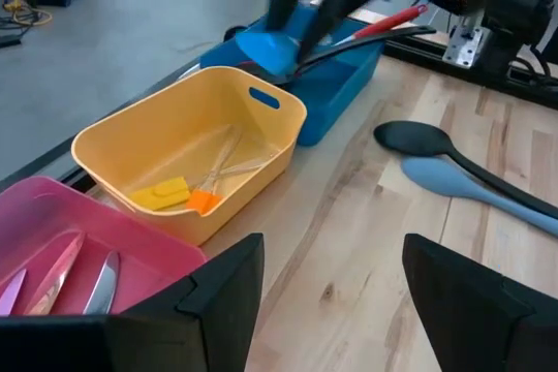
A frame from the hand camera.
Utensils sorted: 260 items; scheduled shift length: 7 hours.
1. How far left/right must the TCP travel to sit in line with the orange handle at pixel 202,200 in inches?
About 4.7 in left, I think.
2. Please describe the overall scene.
Pink, yellow and blue plastic bins stand on a wooden table, holding various kitchen utensils. Two spoon-like utensils, one black and one blue-grey, lie on the table to the right. Dark gripper fingers appear at the bottom of the view, and other robotic equipment is visible at the top.
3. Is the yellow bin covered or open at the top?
Open at the top
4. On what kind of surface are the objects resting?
A light wooden tabletop
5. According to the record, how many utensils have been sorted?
The record states that 260 items have been sorted.
